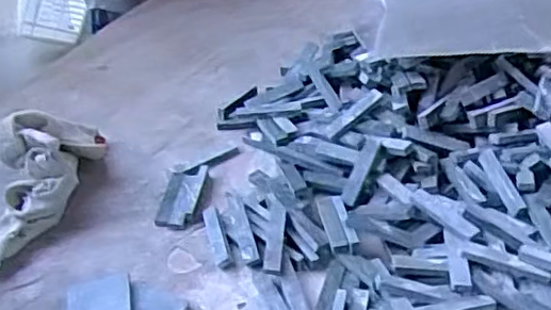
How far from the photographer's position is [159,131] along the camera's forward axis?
0.66 m

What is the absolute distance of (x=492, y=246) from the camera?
51.6 cm

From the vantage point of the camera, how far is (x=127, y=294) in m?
0.50

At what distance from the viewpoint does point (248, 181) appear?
596 millimetres

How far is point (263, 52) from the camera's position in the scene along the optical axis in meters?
0.76

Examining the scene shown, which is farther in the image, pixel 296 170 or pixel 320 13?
pixel 320 13

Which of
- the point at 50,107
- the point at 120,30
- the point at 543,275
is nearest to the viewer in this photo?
the point at 543,275

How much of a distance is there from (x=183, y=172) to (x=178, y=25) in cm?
25.4

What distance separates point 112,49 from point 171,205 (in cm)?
25.8

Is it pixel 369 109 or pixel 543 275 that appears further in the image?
pixel 369 109

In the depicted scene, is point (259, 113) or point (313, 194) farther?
point (259, 113)

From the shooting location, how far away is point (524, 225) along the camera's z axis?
0.52 meters

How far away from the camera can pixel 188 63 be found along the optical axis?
74.7 centimetres

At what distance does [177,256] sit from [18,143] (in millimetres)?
161

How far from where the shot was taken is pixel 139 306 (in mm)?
497

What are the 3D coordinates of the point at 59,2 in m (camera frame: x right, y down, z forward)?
(-0.451, -0.318, 1.402)

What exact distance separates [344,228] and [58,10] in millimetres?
1071

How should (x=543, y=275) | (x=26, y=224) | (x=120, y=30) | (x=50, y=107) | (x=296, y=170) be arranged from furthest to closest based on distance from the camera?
1. (x=120, y=30)
2. (x=50, y=107)
3. (x=296, y=170)
4. (x=26, y=224)
5. (x=543, y=275)

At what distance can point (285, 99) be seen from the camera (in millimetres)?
677

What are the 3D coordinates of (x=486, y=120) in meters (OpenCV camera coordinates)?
(0.181, -0.029, 0.590)

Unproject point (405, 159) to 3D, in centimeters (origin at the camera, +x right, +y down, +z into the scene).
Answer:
(11.1, 0.4, 58.6)

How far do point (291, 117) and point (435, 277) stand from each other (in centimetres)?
21.9

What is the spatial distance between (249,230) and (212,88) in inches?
8.31
